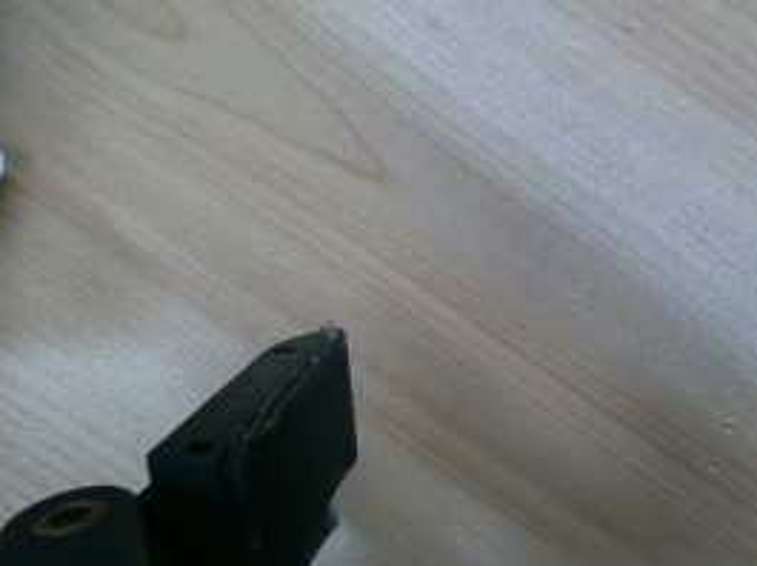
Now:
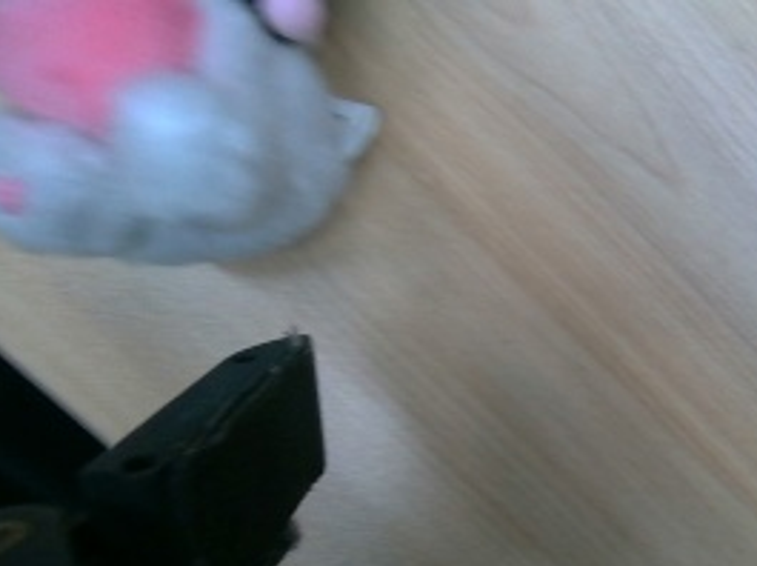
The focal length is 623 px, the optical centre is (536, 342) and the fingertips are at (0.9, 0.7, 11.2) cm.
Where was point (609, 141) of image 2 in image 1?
[301, 147]
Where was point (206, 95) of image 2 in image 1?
out of view
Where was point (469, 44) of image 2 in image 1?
[122, 70]
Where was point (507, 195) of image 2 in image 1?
[191, 227]
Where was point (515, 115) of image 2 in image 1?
[188, 137]
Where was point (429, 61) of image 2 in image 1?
[79, 95]
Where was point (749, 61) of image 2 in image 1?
[444, 38]
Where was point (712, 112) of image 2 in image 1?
[414, 97]
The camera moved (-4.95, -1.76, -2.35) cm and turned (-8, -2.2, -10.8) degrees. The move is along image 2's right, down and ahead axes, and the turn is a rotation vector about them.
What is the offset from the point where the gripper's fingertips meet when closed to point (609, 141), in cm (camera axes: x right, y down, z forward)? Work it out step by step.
Same point in image 1: (301, 147)
Lens distortion: small
Without the rotation = (301, 147) rotated by (8, 2.2, 10.8) degrees = (365, 9)
Shift in x = 365 − 609 = -244 px
Pixels from centre = 365 − 536 = -171 px
Depth = (focal length × move right − pixels from centre × move ahead) ÷ shift = (623 × (-4.95) − (-171) × (-2.35)) ÷ (-244) = (-3083.85 − 401.85) ÷ (-244) = -3485.7 ÷ (-244) = 14.3 cm
Right of the camera = (x − centre x) × depth ÷ focal length = (609 − 536) × 14.3 ÷ 623 = 1.7 cm
Down from the camera = (y − centre y) × depth ÷ focal length = (141 − 342) × 14.3 ÷ 623 = -4.6 cm
From the fingertips = (right, down, depth) − fingertips = (1.7, -4.6, 14.3) − (0.9, 0.7, 11.2) = (0.8, -5.3, 3.1) cm
Between the fingers? no
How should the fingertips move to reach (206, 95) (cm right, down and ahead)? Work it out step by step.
Same point in image 1: out of view, so can't triangulate
Estimated depth ≈ 9.5 cm
Right of the camera = (x − centre x) × depth ÷ focal length = (206 − 536) × 9.5 ÷ 623 = -5.0 cm
Down from the camera = (y − centre y) × depth ÷ focal length = (95 − 342) × 9.5 ÷ 623 = -3.8 cm
From the fingertips = (right, down, depth) − fingertips = (-5.0, -3.8, 9.5) − (0.9, 0.7, 11.2) = (-5.9, -4.5, -1.7) cm
Between the fingers? no
